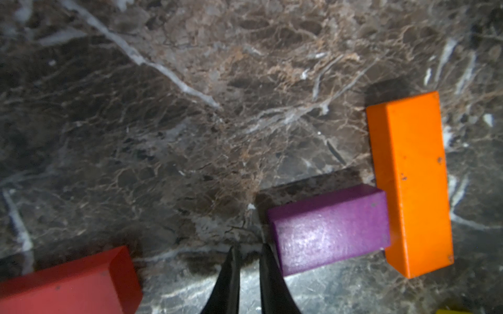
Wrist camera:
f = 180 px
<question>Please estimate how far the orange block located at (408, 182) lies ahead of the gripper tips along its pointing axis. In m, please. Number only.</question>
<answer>0.010</answer>
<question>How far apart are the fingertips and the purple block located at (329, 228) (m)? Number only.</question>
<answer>0.044</answer>
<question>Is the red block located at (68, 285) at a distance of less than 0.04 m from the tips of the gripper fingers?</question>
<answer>Nope</answer>
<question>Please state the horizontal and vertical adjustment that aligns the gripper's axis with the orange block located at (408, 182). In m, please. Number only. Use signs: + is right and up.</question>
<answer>+0.080, +0.036</answer>
